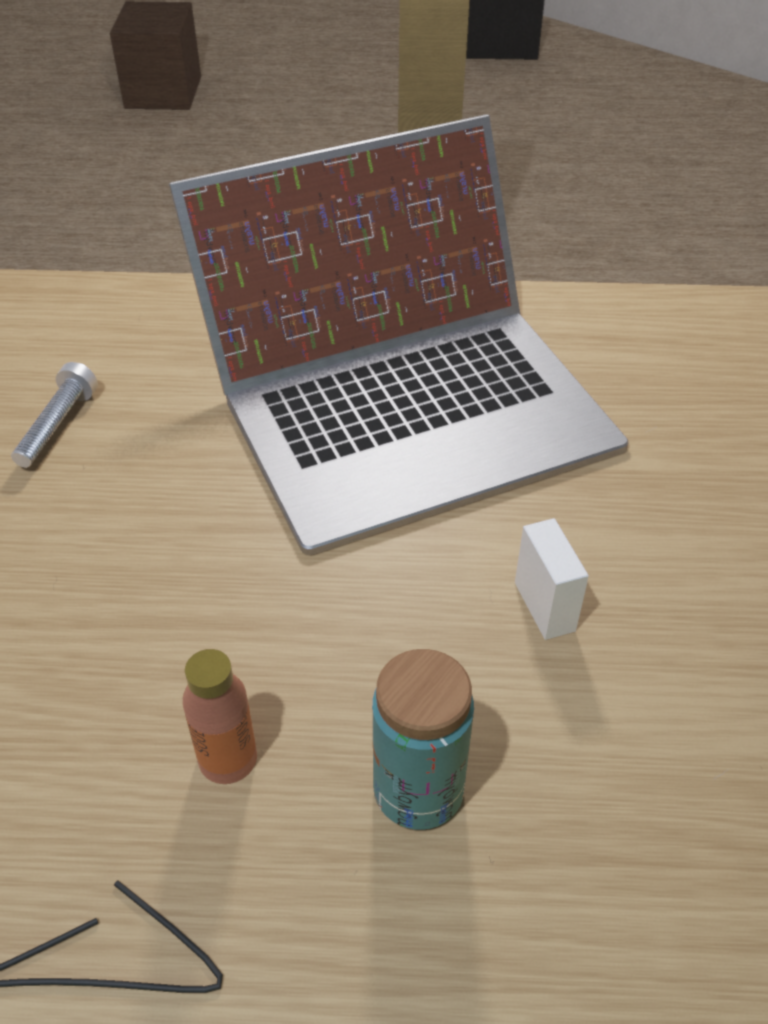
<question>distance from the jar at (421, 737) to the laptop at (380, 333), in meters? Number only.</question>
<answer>0.530</answer>
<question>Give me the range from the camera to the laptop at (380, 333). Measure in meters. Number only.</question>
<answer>1.050</answer>
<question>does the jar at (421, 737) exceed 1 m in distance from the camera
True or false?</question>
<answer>false</answer>
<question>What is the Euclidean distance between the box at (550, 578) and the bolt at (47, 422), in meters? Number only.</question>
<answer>0.493</answer>
